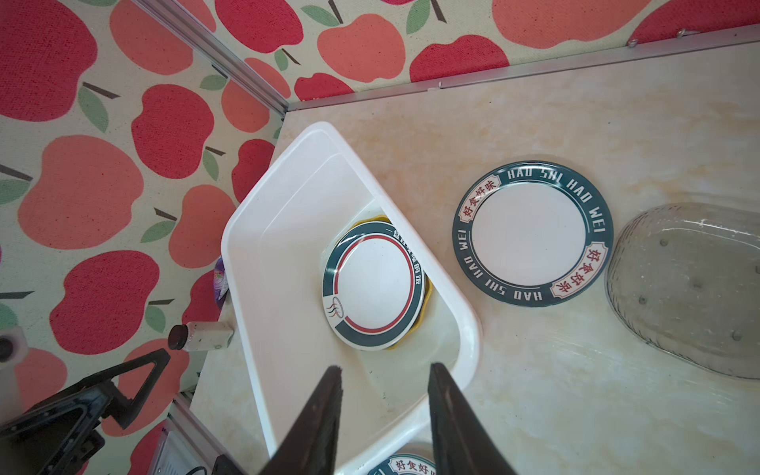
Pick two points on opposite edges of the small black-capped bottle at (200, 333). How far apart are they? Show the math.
True size ≈ 5.4 cm
Edge pixels: (199, 322), (202, 350)
Size in pixels = √((202 − 199)² + (350 − 322)²) = 28 px
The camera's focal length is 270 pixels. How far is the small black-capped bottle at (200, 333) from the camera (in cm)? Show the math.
Depth = focal length × true size ÷ size in pixels = 270 × 5.4 ÷ 28 = 52.1 cm
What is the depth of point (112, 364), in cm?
53.2
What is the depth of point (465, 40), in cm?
44.1
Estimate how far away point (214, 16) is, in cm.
53.4
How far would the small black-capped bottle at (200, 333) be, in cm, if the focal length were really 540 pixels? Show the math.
Depth = focal length × true size ÷ size in pixels = 540 × 5.4 ÷ 28 = 104.1 cm
